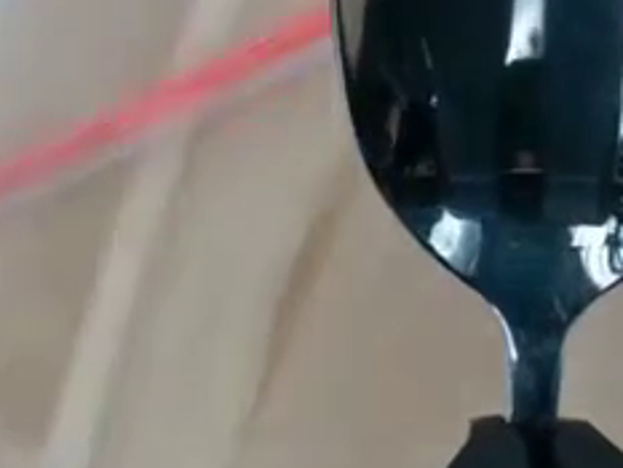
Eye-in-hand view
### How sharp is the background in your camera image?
Blurry and out of focus

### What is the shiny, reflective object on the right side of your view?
It is a metal spoon.

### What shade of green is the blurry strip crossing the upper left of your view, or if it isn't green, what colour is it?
Red

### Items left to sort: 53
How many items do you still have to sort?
53 items

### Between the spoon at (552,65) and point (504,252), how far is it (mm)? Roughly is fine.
21 millimeters

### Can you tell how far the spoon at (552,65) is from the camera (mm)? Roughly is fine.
91 millimeters

